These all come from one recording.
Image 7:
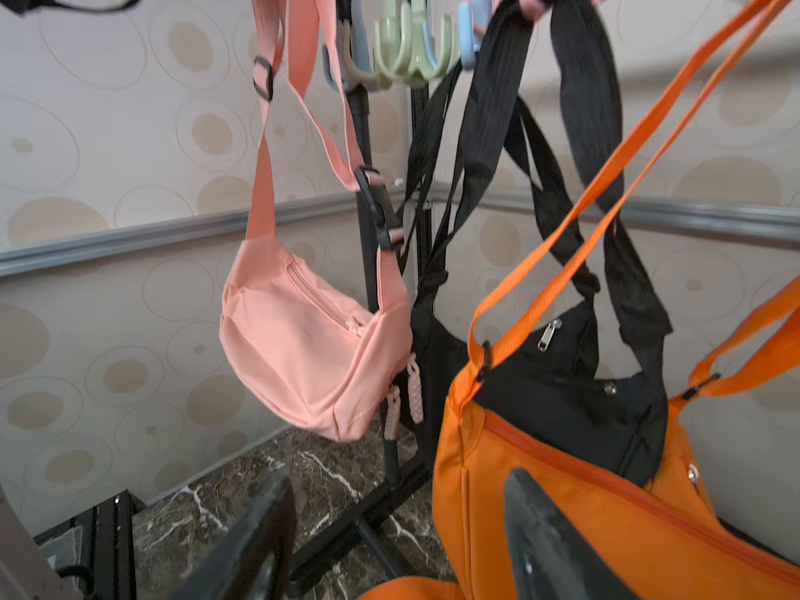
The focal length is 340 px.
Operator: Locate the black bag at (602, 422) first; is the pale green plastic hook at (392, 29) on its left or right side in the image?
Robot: left
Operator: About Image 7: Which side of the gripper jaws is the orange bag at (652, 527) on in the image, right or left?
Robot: right
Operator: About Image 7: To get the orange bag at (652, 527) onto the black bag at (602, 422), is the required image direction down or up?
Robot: up
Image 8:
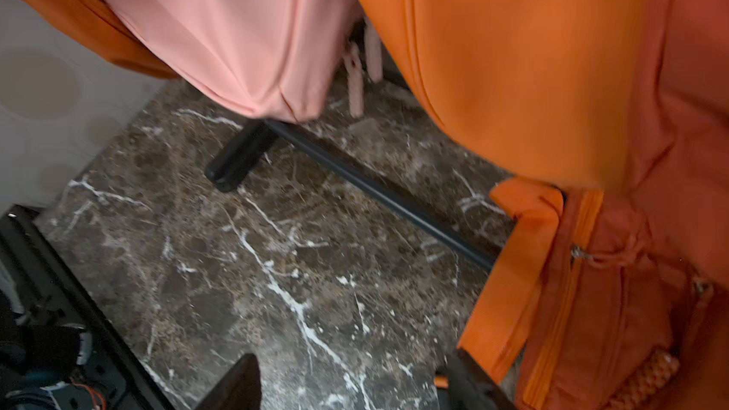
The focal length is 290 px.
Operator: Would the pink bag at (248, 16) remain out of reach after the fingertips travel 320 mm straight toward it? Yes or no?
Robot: no
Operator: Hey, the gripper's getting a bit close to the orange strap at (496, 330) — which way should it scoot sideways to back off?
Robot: left
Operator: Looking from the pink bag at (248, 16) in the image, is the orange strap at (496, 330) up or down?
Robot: down
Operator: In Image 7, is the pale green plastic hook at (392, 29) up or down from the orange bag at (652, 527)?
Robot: up
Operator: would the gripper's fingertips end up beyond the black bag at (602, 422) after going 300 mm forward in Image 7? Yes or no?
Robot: yes
